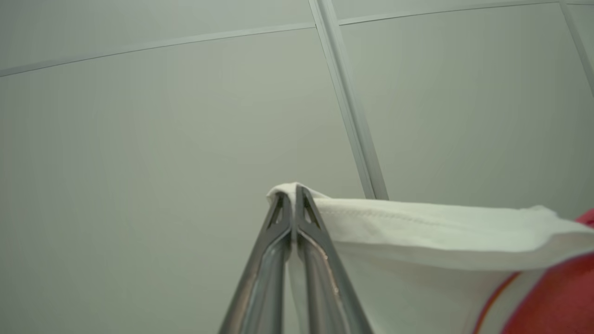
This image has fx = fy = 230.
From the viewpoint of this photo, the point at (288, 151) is 62.0 centimetres away.
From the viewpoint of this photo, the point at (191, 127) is 57.2 centimetres away.
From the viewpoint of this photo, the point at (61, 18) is 53.6 centimetres away.
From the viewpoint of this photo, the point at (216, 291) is 54.0 centimetres away.
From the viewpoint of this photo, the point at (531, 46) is 65.2 centimetres away.
